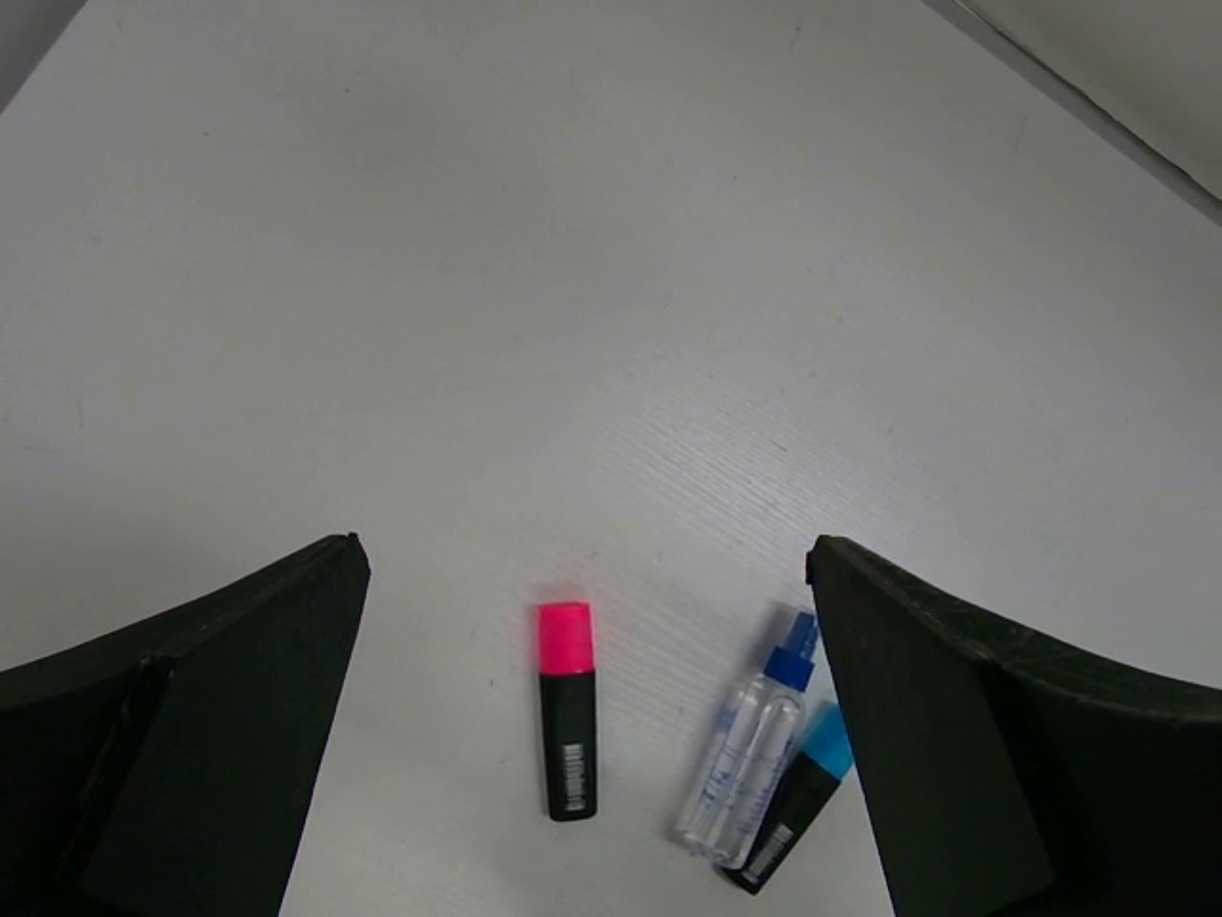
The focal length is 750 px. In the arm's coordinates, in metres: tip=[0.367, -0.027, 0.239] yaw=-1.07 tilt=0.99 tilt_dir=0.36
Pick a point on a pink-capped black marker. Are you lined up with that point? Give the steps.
Pink-capped black marker: at (566, 621)
Going straight down, the gripper lands at: (511, 540)
Offset right in the picture ≈ 0.026 m
Offset up in the picture ≈ -0.040 m
Picture right, in the arm's axes = (cos(yaw), sin(yaw)) = (cos(-1.07), sin(-1.07)) = (0.480, -0.877)
Picture up, in the arm's axes = (-sin(yaw), cos(yaw)) = (0.877, 0.480)
Move = offset right * picture right + offset up * picture up = 0.026 * (0.480, -0.877) + (-0.040) * (0.877, 0.480) = (-0.023, -0.042) m
New position = tip + move = (0.367, -0.027) + (-0.023, -0.042) = (0.344, -0.069) m
Distance to move = sqrt((-0.023)^2 + (-0.042)^2) = 0.048 m
Lined up (within 0.02 m)? 0.048 >= 0.02, so no
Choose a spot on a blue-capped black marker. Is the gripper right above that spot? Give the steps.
Blue-capped black marker: at (816, 772)
Going straight down, the gripper lands at: (511, 540)
Offset right in the picture ≈ 0.156 m
Offset up in the picture ≈ -0.122 m
Picture right, in the arm's axes = (cos(yaw), sin(yaw)) = (cos(-1.07), sin(-1.07)) = (0.480, -0.877)
Picture up, in the arm's axes = (-sin(yaw), cos(yaw)) = (0.877, 0.480)
Move = offset right * picture right + offset up * picture up = 0.156 * (0.480, -0.877) + (-0.122) * (0.877, 0.480) = (-0.032, -0.195) m
New position = tip + move = (0.367, -0.027) + (-0.032, -0.195) = (0.335, -0.222) m
Distance to move = sqrt((-0.032)^2 + (-0.195)^2) = 0.198 m
Lined up (within 0.02 m)? 0.198 >= 0.02, so no
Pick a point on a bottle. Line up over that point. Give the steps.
Bottle: at (760, 717)
Going straight down, the gripper lands at: (511, 540)
Offset right in the picture ≈ 0.123 m
Offset up in the picture ≈ -0.090 m
Picture right, in the arm's axes = (cos(yaw), sin(yaw)) = (cos(-1.07), sin(-1.07)) = (0.480, -0.877)
Picture up, in the arm's axes = (-sin(yaw), cos(yaw)) = (0.877, 0.480)
Move = offset right * picture right + offset up * picture up = 0.123 * (0.480, -0.877) + (-0.090) * (0.877, 0.480) = (-0.020, -0.151) m
New position = tip + move = (0.367, -0.027) + (-0.020, -0.151) = (0.347, -0.178) m
Distance to move = sqrt((-0.020)^2 + (-0.151)^2) = 0.152 m
Lined up before the move (within 0.02 m)? 0.152 >= 0.02, so no
